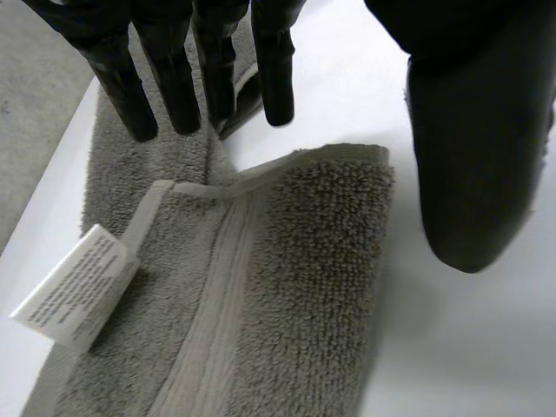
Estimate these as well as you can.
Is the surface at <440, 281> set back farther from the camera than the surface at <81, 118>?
Nope.
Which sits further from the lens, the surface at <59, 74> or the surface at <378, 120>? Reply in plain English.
Between the surface at <378, 120> and the surface at <59, 74>, the greater distance from the camera belongs to the surface at <59, 74>.
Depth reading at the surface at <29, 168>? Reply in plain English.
Relative to the camera, the surface at <29, 168> sits at a depth of 66.7 centimeters.
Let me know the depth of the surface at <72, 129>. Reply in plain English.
The surface at <72, 129> lies at roughly 72.7 centimeters from the camera.
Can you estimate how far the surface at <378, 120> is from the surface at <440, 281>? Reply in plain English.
Going straight from the surface at <440, 281> to the surface at <378, 120> covers 14.6 centimeters.
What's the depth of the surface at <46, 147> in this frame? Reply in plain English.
Along the camera's viewing axis, the surface at <46, 147> is 70.7 centimeters out.
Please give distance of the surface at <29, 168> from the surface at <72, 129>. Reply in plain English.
A string stretched from the surface at <29, 168> to the surface at <72, 129> would measure 12.1 centimeters.
